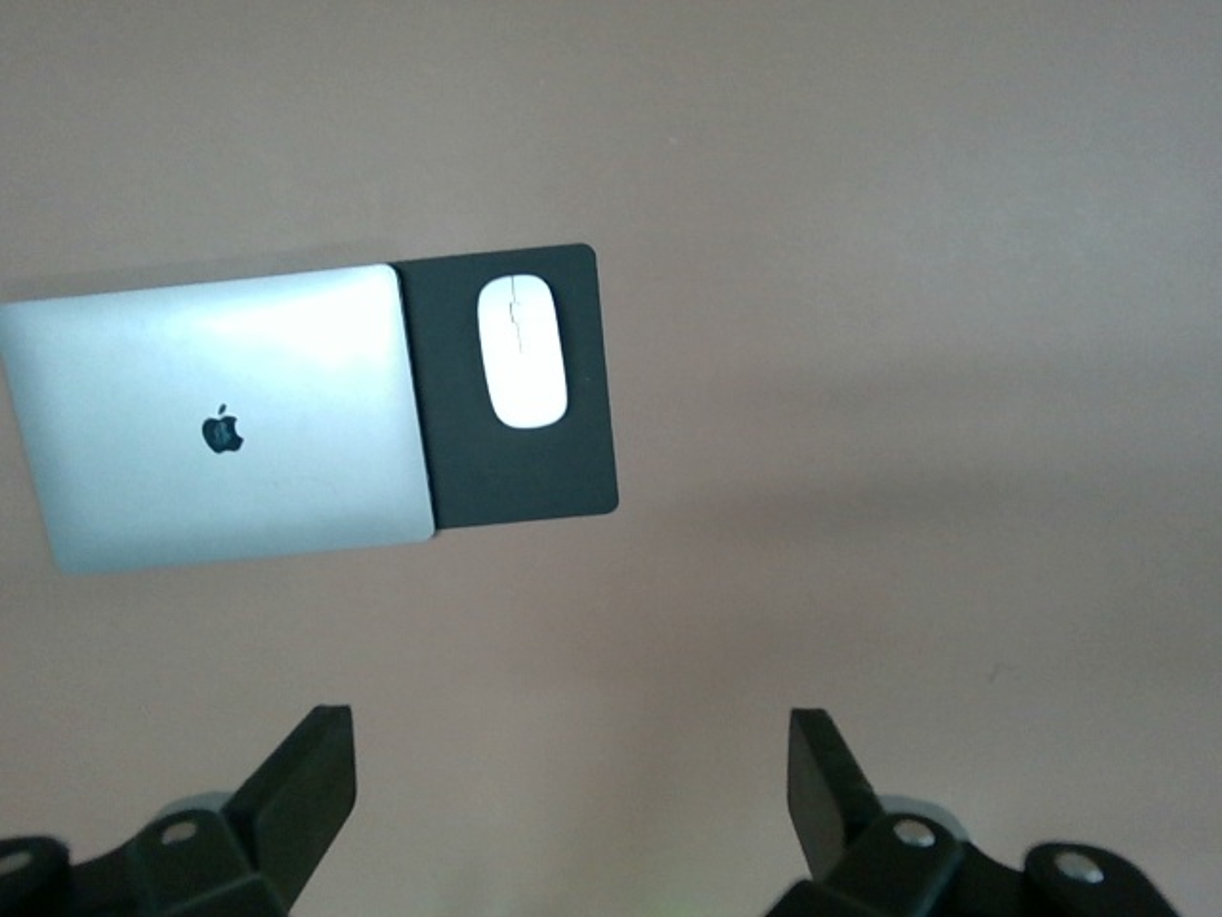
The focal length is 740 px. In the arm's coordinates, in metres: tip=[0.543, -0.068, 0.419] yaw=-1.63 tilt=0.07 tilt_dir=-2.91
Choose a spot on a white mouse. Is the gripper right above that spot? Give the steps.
White mouse: pixel (520, 333)
Spot straight below the gripper: (593, 465)
Offset right in the picture ≈ -0.052 m
Offset up in the picture ≈ 0.103 m
Picture right, in the arm's axes = (cos(yaw), sin(yaw)) = (cos(-1.63), sin(-1.63)) = (-0.059, -0.998)
Picture up, in the arm's axes = (-sin(yaw), cos(yaw)) = (0.998, -0.059)
Move = offset right × picture right + offset up × picture up = -0.052 × (-0.059, -0.998) + 0.103 × (0.998, -0.059) = (0.106, 0.046) m
New position = tip + move = (0.543, -0.068) + (0.106, 0.046) = (0.649, -0.022) m
Length of the move = √(0.106² + 0.046²) = 0.116 m
Lined up (within 0.02 m)? 0.116 ≥ 0.02, so no
